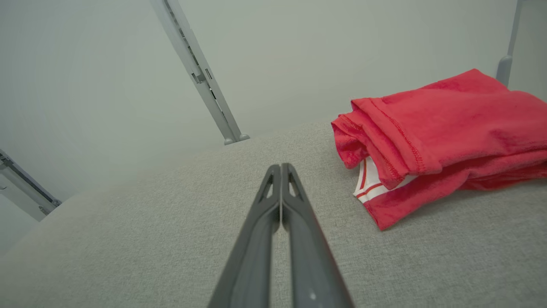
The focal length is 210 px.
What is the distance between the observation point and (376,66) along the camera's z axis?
69.0 cm

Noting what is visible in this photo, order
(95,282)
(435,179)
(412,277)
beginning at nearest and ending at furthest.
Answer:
(412,277)
(435,179)
(95,282)

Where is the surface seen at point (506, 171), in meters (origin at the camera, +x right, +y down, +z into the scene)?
(0.223, 0.018, 0.189)

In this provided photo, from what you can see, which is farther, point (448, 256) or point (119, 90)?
point (119, 90)

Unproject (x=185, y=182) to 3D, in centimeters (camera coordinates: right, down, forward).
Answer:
(-16.1, 5.5, 39.1)

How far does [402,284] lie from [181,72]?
0.796 m

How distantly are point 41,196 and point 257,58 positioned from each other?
1.279 m

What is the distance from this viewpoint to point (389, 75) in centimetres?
70.4

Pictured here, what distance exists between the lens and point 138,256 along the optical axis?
0.275 metres

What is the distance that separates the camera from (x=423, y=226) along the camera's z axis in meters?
0.189

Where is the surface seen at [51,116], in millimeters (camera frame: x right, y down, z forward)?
(-896, -149, 813)

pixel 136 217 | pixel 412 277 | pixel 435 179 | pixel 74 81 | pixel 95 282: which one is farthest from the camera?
pixel 74 81

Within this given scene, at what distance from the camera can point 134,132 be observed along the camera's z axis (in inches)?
33.39

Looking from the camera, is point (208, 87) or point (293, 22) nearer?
point (293, 22)

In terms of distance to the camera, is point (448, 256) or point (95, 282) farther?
point (95, 282)

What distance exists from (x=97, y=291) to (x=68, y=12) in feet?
2.753

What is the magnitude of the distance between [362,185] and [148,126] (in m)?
0.852

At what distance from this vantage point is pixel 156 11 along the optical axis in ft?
2.040

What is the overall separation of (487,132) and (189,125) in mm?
835

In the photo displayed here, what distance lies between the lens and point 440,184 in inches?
7.12

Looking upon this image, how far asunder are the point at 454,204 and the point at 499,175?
2.11 inches

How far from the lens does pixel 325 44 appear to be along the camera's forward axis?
659 millimetres

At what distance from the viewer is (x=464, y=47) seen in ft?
2.143
